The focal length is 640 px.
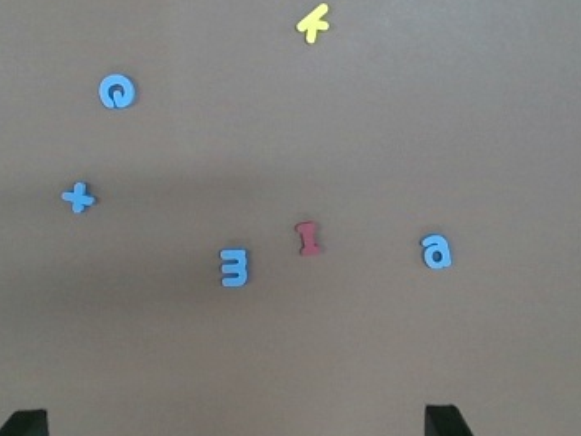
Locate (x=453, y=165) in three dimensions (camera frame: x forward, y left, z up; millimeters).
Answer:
(604, -154, 50)

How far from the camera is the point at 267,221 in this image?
0.618 meters

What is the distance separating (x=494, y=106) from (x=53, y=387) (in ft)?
1.718

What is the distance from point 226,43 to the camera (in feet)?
1.907

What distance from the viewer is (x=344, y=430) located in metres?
0.669

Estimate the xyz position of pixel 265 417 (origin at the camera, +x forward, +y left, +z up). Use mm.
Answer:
(666, 26, -205)

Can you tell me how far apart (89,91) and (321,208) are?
247 millimetres

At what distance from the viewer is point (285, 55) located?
0.583m

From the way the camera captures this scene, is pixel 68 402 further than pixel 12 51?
Yes

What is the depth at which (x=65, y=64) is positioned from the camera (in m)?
0.588

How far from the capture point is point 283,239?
2.042ft

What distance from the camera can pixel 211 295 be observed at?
637 mm

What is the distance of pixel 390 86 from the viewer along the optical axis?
589 mm

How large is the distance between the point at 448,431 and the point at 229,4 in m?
0.507

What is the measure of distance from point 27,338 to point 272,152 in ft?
1.041

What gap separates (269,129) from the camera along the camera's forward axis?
0.598 meters

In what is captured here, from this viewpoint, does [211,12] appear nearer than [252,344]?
Yes

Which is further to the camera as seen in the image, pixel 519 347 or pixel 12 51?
pixel 519 347

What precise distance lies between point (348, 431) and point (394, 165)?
28.1cm

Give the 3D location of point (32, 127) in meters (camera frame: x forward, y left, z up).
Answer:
(0.601, 0.248, 0.087)

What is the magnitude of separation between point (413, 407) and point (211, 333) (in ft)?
0.722
